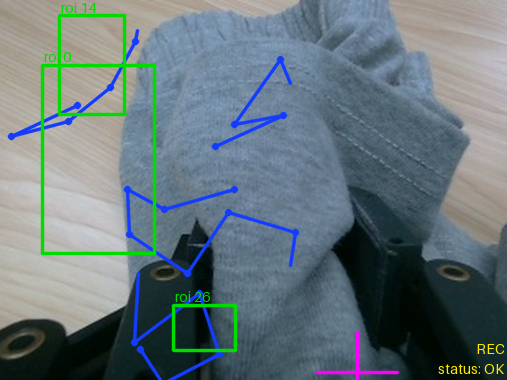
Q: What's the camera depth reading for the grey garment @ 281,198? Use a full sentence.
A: The grey garment @ 281,198 lies at roughly 7.9 cm from the camera.
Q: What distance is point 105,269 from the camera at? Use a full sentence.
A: The distance from the camera to point 105,269 is 14.3 cm.
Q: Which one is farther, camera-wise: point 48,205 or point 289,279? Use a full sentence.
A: When point 48,205 and point 289,279 are compared by camera distance, the farther is point 48,205.
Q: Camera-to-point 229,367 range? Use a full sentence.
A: The distance between the camera and point 229,367 comes out to 6.8 cm.
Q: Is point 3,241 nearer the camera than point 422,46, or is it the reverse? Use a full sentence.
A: Of the two, point 3,241 and point 422,46, the one nearest the camera is point 3,241.
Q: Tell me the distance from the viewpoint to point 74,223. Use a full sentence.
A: The camera sees point 74,223 at a depth of 15.2 cm.
